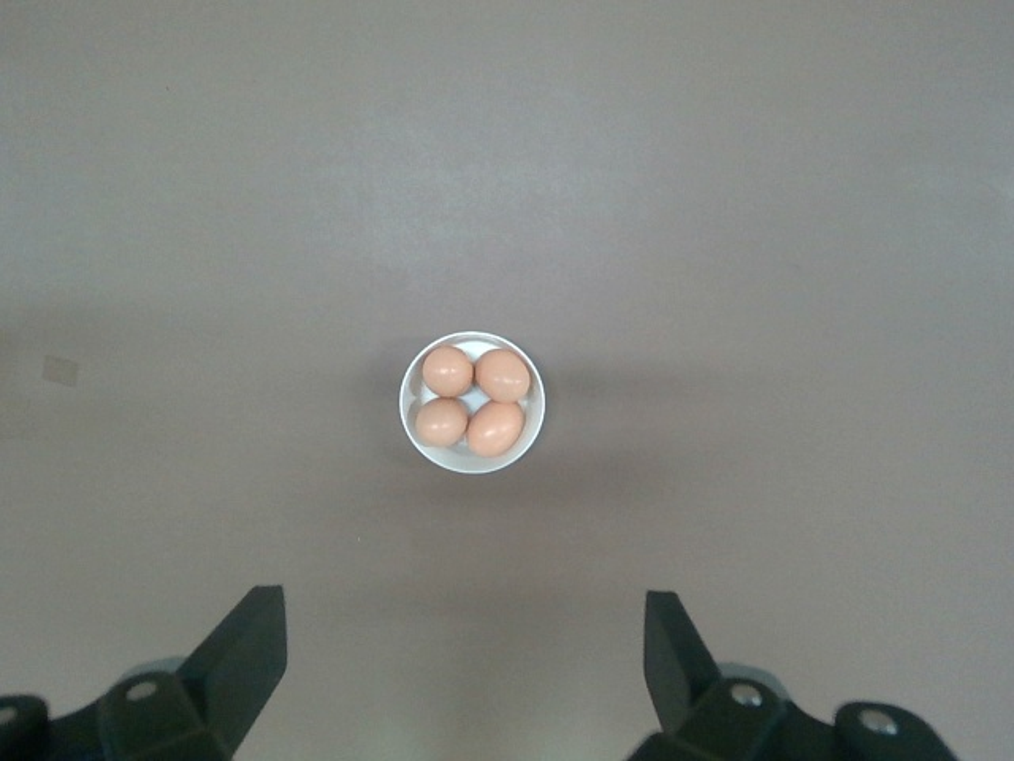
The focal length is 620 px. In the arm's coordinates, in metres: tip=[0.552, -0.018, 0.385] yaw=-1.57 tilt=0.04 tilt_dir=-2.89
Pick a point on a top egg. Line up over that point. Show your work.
Top egg: pixel (446, 365)
Spot straight below the gripper: (489, 393)
Gap right in the image ≈ -0.035 m
Gap up in the image ≈ 0.024 m
Image right, in the arm's axes = (cos(yaw), sin(yaw)) = (cos(-1.57), sin(-1.57)) = (0.001, -1.000)
Image up, in the arm's axes = (-sin(yaw), cos(yaw)) = (1.000, 0.001)
Move = gap right × image right + gap up × image up = -0.035 × (0.001, -1.000) + 0.024 × (1.000, 0.001) = (0.024, 0.035) m
Target = tip + move = (0.552, -0.018) + (0.024, 0.035) = (0.576, 0.017) m
Length of the move = √(0.024² + 0.035²) = 0.042 m
Lined up before moving (within 0.02 m)? 0.042 ≥ 0.02, so no
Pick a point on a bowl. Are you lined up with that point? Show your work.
Bowl: pixel (455, 458)
Spot straight below the gripper: (489, 393)
Gap right in the image ≈ -0.030 m
Gap up in the image ≈ -0.057 m
Image right, in the arm's axes = (cos(yaw), sin(yaw)) = (cos(-1.57), sin(-1.57)) = (0.001, -1.000)
Image up, in the arm's axes = (-sin(yaw), cos(yaw)) = (1.000, 0.001)
Move = gap right × image right + gap up × image up = -0.030 × (0.001, -1.000) + (-0.057) × (1.000, 0.001) = (-0.057, 0.030) m
Target = tip + move = (0.552, -0.018) + (-0.057, 0.030) = (0.495, 0.012) m
Length of the move = √((-0.057)² + 0.030²) = 0.064 m
Lined up (within 0.02 m)? 0.064 ≥ 0.02, so no
